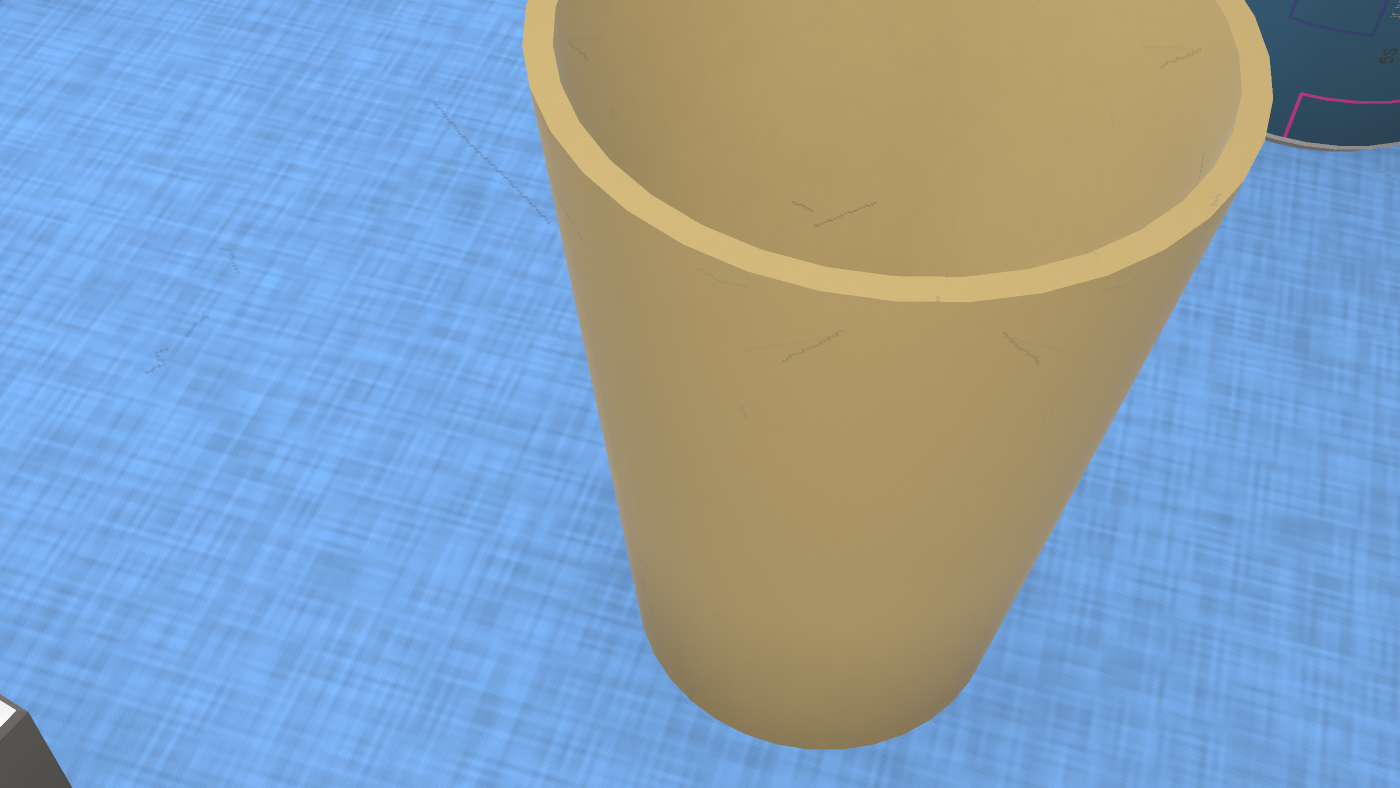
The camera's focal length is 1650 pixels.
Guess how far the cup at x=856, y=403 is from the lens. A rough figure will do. 6 inches, roughly.
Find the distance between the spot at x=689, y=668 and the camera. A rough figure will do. About 9 inches.
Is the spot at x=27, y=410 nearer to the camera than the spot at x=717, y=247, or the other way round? Pretty sure it's the spot at x=717, y=247.
